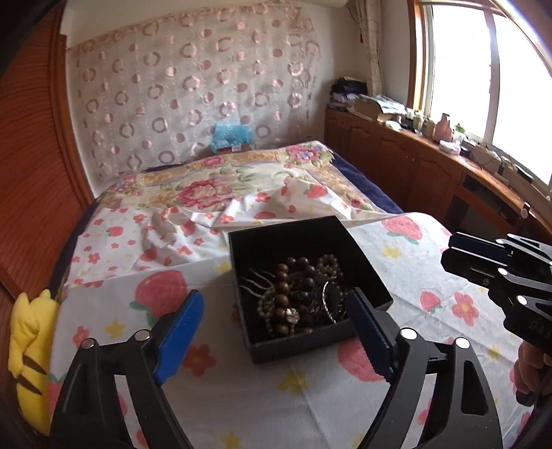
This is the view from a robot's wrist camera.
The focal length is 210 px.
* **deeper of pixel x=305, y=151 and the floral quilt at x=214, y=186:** pixel x=305, y=151
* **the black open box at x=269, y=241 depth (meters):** 0.24
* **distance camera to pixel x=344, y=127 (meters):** 1.71
